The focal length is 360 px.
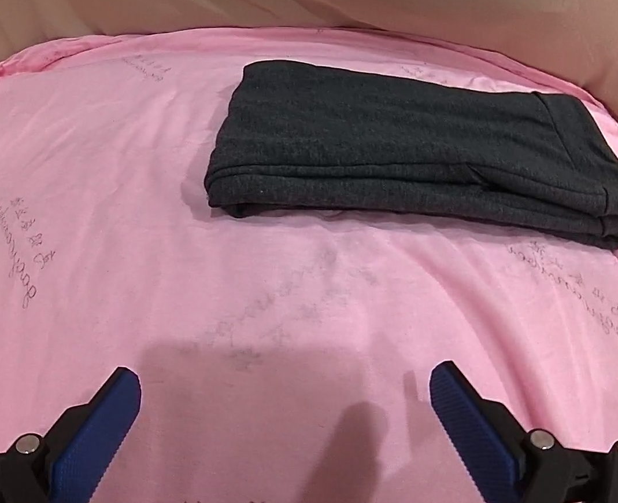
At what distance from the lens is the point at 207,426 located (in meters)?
0.11

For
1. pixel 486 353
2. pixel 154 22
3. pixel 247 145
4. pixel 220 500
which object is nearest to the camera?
pixel 220 500

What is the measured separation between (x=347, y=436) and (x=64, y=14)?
0.53 metres

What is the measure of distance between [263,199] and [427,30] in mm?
331

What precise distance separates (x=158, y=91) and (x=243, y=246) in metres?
0.23

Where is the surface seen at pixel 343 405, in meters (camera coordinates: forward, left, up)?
(0.124, -0.013, -0.057)

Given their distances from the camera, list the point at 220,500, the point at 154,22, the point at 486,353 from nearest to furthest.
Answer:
1. the point at 220,500
2. the point at 486,353
3. the point at 154,22

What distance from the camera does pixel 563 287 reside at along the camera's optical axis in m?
0.17

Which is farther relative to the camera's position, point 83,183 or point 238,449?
point 83,183

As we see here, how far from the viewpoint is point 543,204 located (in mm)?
201

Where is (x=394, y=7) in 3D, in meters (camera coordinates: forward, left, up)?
(0.320, -0.099, 0.269)

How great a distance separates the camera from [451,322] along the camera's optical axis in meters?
0.15

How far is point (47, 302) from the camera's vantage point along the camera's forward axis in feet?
0.45

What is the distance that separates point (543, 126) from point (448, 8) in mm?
175

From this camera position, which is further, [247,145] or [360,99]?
[360,99]

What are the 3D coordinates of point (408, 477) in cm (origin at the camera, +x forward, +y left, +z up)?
(10.6, -3.7, -8.0)

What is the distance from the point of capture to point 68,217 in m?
0.18

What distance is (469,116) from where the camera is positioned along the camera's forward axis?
25.8cm

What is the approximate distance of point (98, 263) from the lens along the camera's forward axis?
15.7 centimetres

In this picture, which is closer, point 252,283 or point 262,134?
point 252,283

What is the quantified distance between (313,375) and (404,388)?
3.7cm

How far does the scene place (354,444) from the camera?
0.375 ft

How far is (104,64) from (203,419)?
0.44m
